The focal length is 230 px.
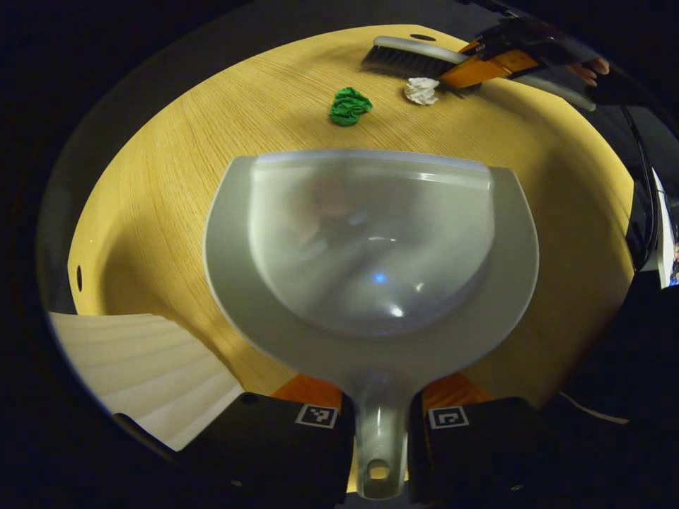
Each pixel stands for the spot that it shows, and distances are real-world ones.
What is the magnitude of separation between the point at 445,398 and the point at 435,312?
0.080 m

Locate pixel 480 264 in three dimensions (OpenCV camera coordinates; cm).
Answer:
(10.3, 0.8, 14.2)

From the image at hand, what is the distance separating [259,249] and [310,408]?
128mm

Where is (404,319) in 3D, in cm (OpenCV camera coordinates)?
(4.4, 5.2, 14.7)

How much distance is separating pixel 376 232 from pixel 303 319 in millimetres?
89

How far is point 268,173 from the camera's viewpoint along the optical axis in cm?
16.4

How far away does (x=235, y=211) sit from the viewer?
0.504 feet

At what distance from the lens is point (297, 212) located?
166 millimetres

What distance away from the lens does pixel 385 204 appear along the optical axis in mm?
158

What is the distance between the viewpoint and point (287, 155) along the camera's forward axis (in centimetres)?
15.9

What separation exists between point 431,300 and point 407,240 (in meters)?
0.053

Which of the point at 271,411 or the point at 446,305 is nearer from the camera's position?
the point at 271,411

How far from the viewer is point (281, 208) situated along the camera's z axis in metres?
0.167

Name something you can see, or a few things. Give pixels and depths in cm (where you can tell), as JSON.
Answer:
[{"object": "desktop", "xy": [159, 198]}, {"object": "dustpan", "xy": [371, 247], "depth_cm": 16.2}]

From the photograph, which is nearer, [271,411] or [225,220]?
[271,411]

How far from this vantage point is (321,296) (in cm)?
15.8

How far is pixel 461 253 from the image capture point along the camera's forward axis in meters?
0.148
